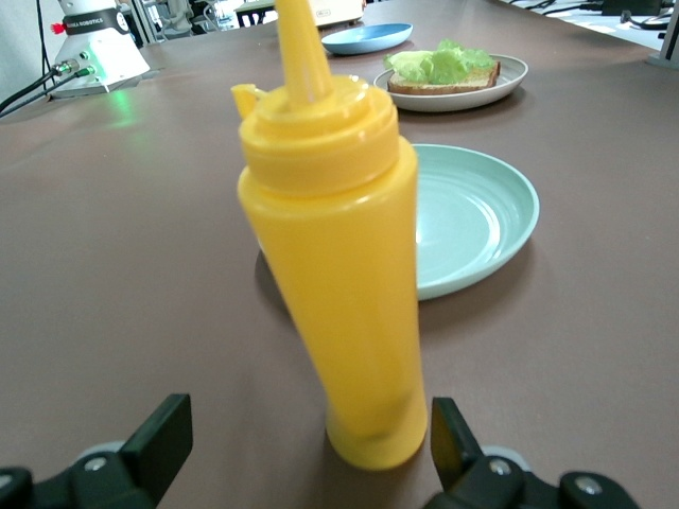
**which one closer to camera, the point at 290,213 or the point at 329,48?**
point at 290,213

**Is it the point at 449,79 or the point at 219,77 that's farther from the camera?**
point at 219,77

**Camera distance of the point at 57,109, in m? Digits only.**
0.844

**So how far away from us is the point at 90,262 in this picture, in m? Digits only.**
0.343

